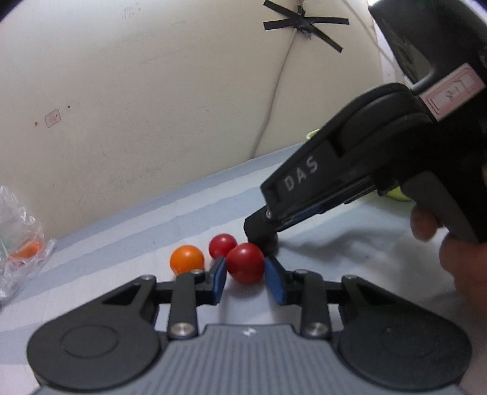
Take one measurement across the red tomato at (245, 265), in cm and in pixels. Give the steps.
Actual span ≈ 2.8 cm
Edges: (245, 243), (245, 284)
Span in pixels = 284 − 243 = 41 px
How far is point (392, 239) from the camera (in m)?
0.16
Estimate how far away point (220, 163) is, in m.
0.41
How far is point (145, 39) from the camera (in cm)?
26.3
